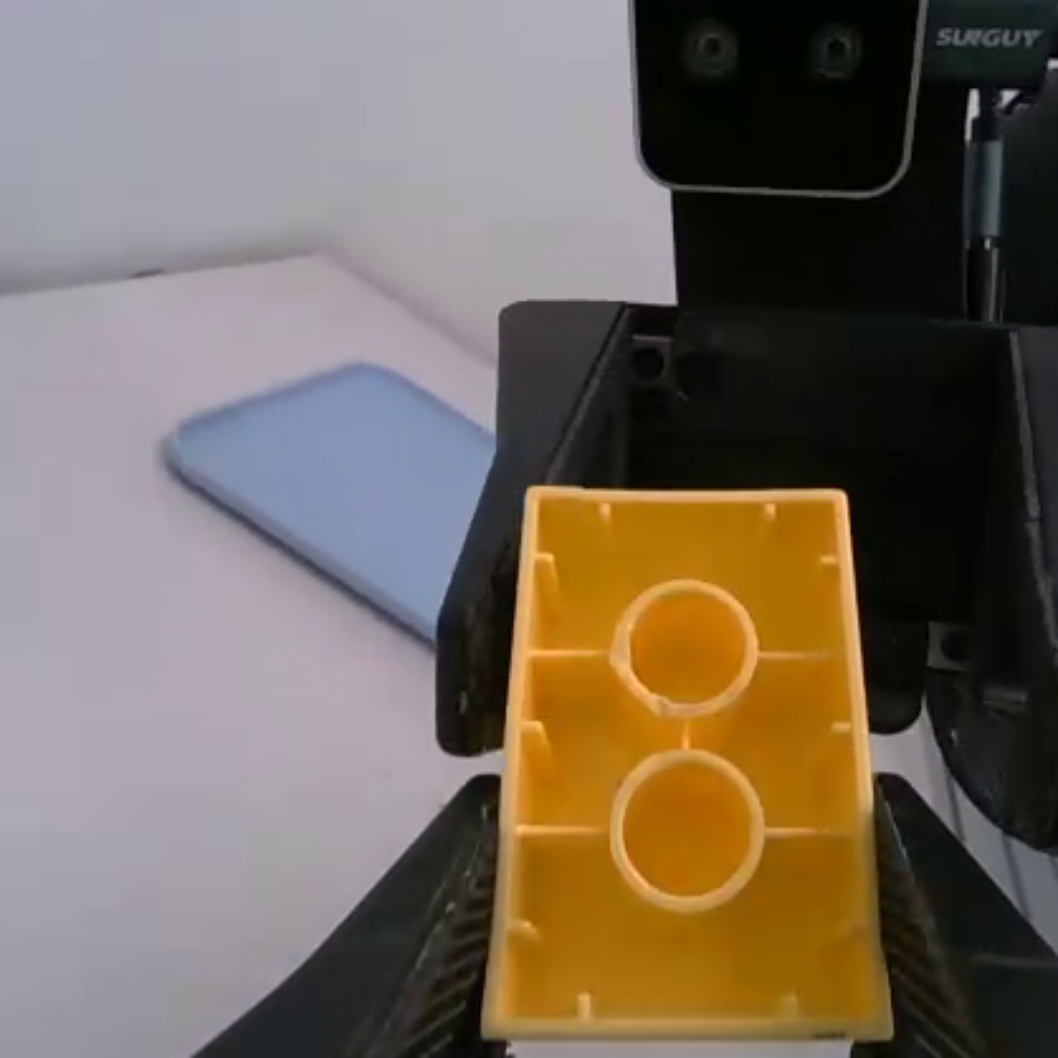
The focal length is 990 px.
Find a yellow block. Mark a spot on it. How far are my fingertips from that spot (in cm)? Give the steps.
Where the fingertips would meet: pixel (674, 831), depth ≈ 9.5 cm
Yellow block: pixel (692, 727), depth ≈ 8.9 cm
Ahead = object depth − fingertip depth = 8.9 − 9.5 = -0.6 cm
Right of the fingertips ≈ 0.2 cm
Down from the fingertips ≈ -1.1 cm
Straight-line distance = √(ahead² + right² + down²) = √((-0.6)² + 0.2² + (-1.1)²) = 1.3 cm
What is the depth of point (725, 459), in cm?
16.6
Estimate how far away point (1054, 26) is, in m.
0.16
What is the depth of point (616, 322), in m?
0.15
